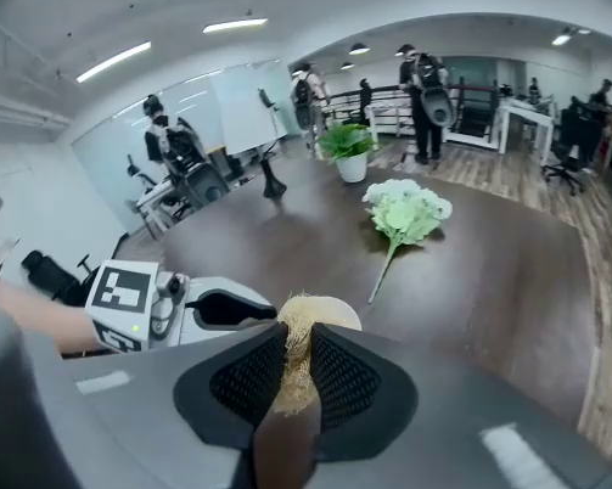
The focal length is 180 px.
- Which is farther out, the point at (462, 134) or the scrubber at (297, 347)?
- The point at (462, 134) is deeper.
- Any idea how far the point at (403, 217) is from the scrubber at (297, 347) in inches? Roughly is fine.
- Straight line: 13 inches.
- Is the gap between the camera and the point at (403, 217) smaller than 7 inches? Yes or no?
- No
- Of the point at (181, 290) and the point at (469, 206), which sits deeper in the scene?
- That would be the point at (469, 206).
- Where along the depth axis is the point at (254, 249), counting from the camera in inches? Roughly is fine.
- 18 inches or so.
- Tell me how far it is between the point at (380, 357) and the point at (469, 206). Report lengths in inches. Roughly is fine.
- Best guess: 20 inches.
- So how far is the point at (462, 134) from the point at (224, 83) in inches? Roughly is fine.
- Around 187 inches.
